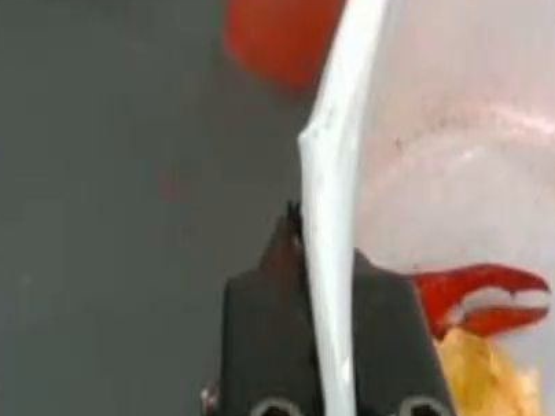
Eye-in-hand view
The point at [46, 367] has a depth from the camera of 24.2 cm.
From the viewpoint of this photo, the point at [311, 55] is 36.3 cm away.
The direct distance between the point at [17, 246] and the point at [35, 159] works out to 4.1 cm.
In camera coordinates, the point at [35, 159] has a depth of 29.9 cm.
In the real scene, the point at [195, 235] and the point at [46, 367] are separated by 8.5 cm, point to point.
